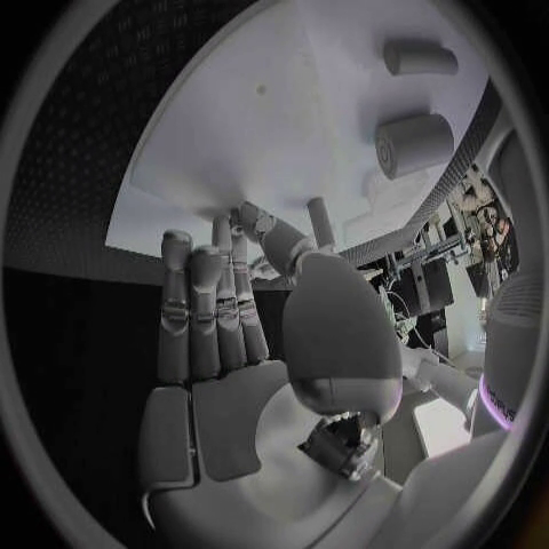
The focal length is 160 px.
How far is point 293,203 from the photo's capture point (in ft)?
0.473

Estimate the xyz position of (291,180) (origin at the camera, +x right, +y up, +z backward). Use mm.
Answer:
(17, 62, -116)

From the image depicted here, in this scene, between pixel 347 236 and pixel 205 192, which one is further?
pixel 347 236

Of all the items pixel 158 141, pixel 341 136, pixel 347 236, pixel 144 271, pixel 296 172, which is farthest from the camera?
pixel 347 236

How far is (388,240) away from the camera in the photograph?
377 millimetres

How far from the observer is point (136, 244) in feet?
0.412

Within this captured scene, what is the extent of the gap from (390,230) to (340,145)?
305 mm

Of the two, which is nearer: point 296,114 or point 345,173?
point 296,114

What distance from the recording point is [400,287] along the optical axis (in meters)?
1.004

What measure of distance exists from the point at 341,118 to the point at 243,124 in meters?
0.062

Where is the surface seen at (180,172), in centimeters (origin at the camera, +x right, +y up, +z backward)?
(-5.7, 5.2, -7.9)

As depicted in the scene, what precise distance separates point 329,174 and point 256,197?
0.067 m

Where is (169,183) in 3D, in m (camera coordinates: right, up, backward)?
(-0.067, 0.048, -0.082)

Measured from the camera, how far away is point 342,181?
12.9 cm

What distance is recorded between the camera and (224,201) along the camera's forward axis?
11.9cm

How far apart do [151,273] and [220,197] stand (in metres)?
0.204

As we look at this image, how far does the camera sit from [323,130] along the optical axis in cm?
8.1

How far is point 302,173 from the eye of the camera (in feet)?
0.369

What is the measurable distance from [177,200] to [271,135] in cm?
7.6

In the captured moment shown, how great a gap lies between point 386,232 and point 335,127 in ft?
1.036

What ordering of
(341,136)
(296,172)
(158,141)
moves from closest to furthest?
(158,141)
(341,136)
(296,172)

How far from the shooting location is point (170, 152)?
6.6 cm

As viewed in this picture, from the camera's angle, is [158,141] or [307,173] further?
[307,173]
